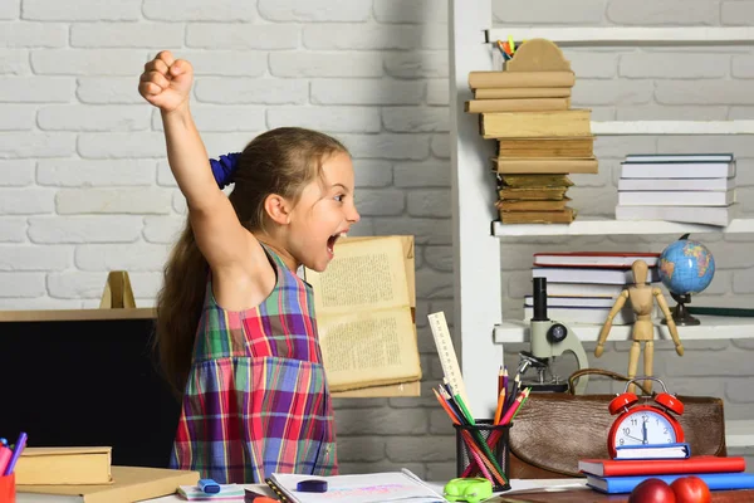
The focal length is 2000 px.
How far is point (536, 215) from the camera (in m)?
3.855
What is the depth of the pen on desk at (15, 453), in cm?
266.6
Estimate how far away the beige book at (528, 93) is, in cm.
380.0
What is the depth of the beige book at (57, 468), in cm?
285.6
